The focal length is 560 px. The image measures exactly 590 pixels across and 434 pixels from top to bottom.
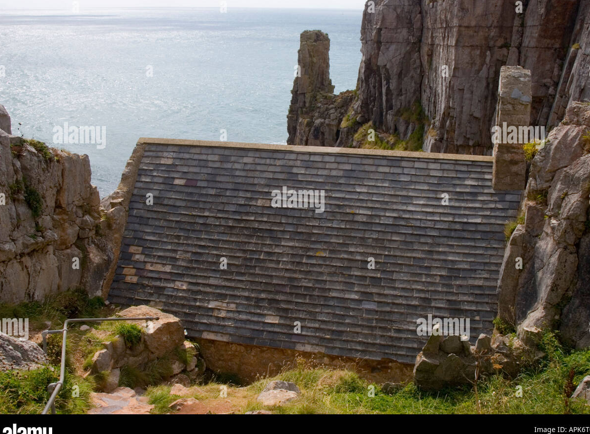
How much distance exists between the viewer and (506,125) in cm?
1167

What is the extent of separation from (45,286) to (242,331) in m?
3.95

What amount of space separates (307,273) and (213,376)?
274 cm

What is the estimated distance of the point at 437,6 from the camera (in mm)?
35873

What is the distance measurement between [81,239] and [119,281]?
3.92 feet

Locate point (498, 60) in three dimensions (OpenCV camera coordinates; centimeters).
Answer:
(1180, -909, 3244)

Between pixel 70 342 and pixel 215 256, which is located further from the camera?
pixel 215 256

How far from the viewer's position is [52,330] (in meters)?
9.35

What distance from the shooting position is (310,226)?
12.0 metres

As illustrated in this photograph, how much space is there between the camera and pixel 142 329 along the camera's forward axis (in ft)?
34.4

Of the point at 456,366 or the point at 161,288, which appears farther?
the point at 161,288

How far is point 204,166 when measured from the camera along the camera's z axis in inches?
524

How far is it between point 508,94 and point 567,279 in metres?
4.27

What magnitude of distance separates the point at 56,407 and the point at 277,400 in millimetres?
3174

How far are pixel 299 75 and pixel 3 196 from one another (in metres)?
50.0

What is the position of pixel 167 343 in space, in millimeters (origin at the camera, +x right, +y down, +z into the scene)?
(-2414, 2382, 10528)

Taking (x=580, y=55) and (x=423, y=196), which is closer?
(x=423, y=196)

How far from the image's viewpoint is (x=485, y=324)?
10546 millimetres

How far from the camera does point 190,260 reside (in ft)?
39.1

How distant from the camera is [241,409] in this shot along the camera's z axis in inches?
329

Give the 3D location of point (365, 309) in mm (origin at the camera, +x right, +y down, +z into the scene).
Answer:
(1375, 1804, 10905)
